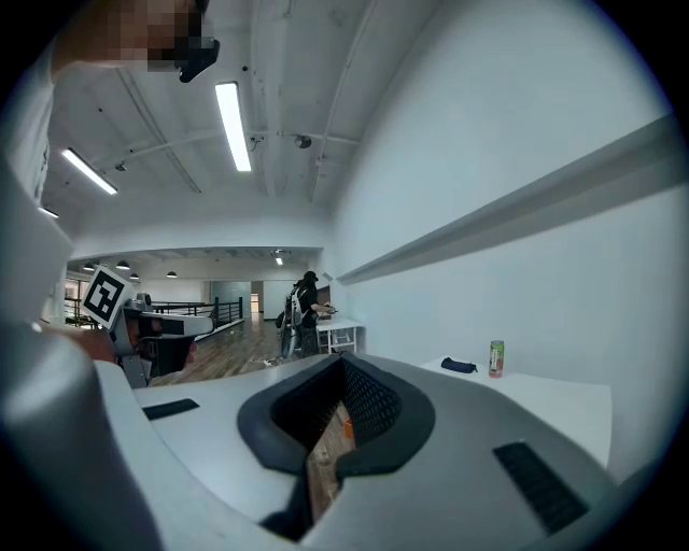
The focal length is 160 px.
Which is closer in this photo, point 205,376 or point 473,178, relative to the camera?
point 473,178

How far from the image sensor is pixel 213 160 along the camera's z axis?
1879mm

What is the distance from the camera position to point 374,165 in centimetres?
146.5

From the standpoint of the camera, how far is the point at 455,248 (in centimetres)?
87.8

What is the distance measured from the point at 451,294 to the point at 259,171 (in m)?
3.206

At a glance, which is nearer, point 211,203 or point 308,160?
point 308,160

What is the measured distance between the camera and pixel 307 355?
2.089 meters

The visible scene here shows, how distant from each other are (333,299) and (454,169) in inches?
111.49

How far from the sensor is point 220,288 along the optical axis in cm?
409.6

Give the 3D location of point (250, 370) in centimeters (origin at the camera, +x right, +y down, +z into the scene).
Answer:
(-146.4, 150.7, 213.5)

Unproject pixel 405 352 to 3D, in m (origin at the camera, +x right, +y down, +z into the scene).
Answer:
(0.556, 0.703, 1.339)

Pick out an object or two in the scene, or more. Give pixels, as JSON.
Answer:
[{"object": "orange box", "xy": [347, 426]}]

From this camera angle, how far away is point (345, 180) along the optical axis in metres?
2.317

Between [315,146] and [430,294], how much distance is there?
230.5 cm

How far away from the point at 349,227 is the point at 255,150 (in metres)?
1.795

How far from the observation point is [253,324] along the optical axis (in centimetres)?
430.3

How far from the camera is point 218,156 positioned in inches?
71.83

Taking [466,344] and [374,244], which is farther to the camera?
[374,244]
